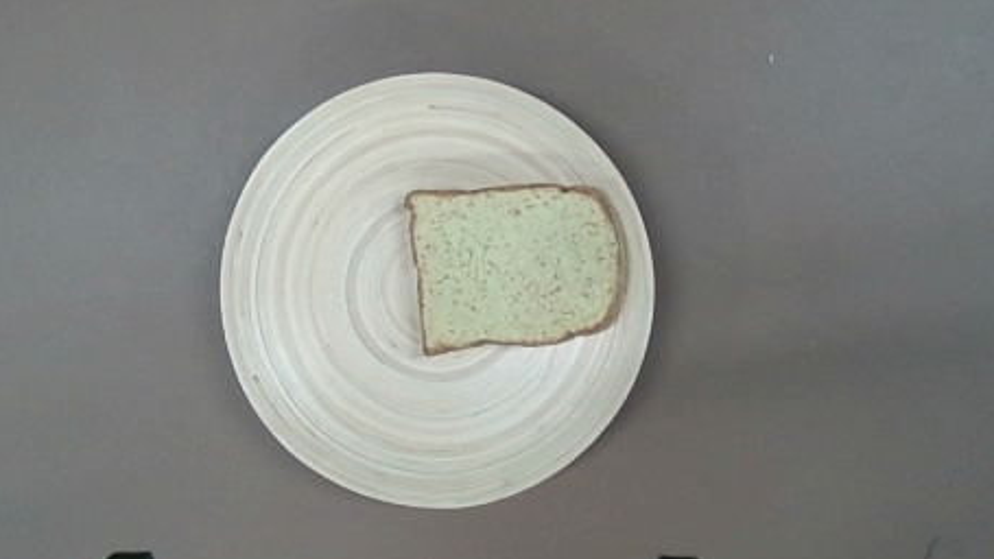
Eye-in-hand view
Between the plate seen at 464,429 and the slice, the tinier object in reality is the slice.
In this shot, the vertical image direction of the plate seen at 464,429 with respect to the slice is down.
